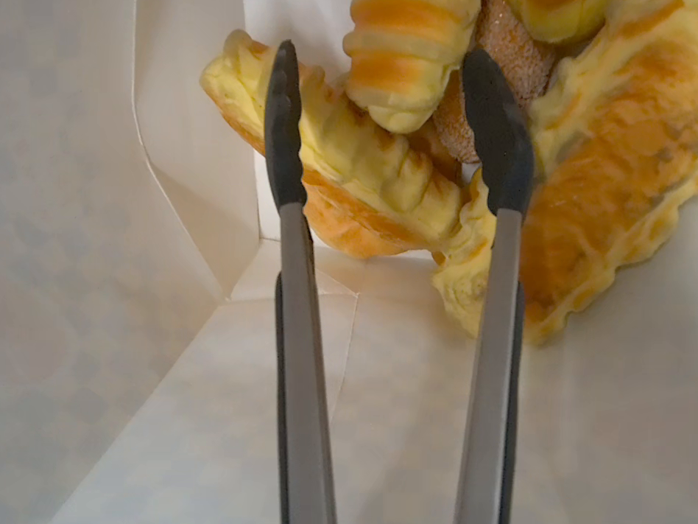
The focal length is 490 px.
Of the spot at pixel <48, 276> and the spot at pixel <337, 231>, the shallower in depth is the spot at pixel <48, 276>.
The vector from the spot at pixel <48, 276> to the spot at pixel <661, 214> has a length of twenty-one centimetres.
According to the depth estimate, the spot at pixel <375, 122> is nineteen centimetres from the camera.
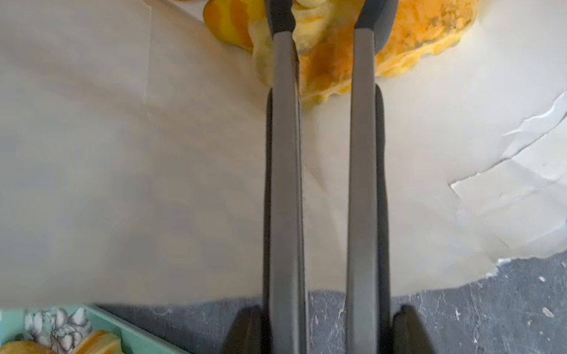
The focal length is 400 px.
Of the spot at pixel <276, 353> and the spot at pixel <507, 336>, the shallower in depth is the spot at pixel <276, 353>.
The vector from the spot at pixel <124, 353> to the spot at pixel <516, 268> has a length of thirty-eight centimetres.
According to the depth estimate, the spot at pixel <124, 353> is forty-five centimetres from the camera.
